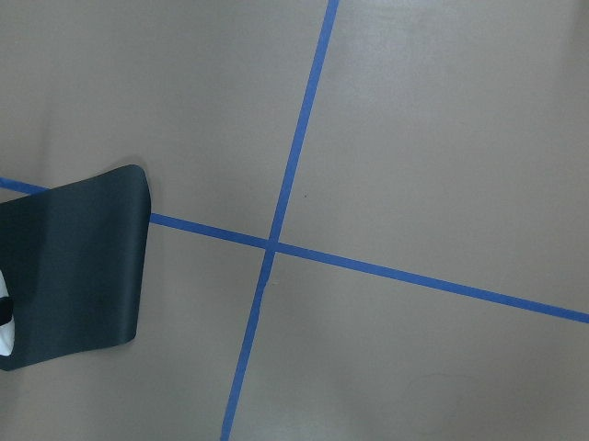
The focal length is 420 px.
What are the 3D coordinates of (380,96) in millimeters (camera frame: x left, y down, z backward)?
(-84, -120, -418)

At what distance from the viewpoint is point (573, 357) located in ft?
1.48

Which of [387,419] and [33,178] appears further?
[387,419]

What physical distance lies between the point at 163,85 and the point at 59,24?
0.370 ft

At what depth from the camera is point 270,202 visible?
0.42 meters

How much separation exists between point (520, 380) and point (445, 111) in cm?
29.6

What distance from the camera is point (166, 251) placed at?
42.7 centimetres

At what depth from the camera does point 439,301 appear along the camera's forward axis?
1.445 feet

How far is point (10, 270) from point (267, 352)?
270 millimetres

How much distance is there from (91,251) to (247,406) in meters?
0.23

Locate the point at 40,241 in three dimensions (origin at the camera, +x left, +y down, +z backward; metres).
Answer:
(0.251, 0.022, -0.419)

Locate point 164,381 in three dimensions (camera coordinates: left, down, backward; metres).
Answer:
(0.135, 0.169, -0.439)

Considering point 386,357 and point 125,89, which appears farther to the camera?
point 386,357

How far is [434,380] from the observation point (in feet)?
1.47

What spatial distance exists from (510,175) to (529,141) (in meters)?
0.04

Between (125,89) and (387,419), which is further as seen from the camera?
(387,419)

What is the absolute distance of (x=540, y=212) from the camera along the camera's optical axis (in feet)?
1.42

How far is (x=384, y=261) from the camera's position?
434 mm

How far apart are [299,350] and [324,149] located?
20.8cm

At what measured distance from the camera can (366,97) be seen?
418 millimetres

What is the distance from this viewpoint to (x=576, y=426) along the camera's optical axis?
1.508 feet
